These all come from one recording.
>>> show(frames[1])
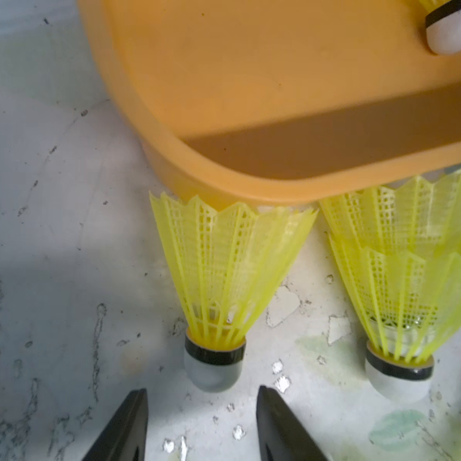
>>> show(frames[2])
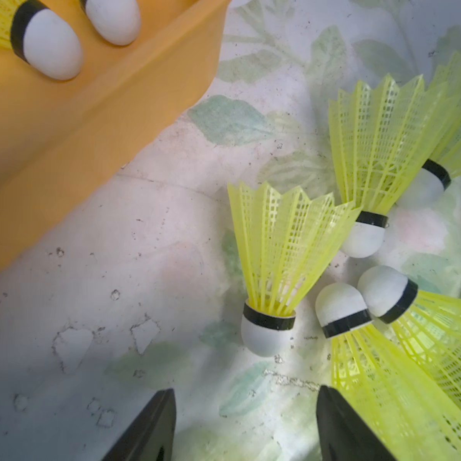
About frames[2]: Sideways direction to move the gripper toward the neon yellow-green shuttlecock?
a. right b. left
a
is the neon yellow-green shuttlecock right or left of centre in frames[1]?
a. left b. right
b
